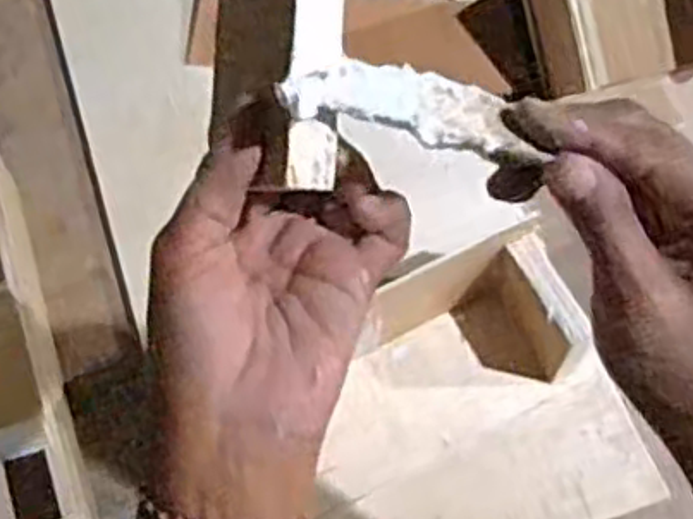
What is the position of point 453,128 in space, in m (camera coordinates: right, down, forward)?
(0.031, -0.039, 0.292)

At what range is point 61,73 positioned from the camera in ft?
2.228

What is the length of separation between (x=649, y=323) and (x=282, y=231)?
0.120 m

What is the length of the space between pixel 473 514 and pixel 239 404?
29.8 cm

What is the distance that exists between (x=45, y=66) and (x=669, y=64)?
43.7cm

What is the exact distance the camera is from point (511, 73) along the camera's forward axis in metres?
0.685

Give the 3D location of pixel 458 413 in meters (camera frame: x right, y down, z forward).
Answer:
(0.062, 0.086, 0.569)

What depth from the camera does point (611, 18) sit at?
68.1 centimetres

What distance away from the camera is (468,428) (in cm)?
56.7

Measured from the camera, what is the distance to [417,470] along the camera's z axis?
1.830ft

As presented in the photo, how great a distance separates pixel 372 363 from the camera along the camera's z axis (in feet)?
1.896

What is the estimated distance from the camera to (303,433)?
296 millimetres

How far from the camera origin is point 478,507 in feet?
1.823

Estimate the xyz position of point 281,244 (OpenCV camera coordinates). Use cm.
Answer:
(-2.3, -0.5, 33.6)

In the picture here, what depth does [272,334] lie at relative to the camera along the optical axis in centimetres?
30.6
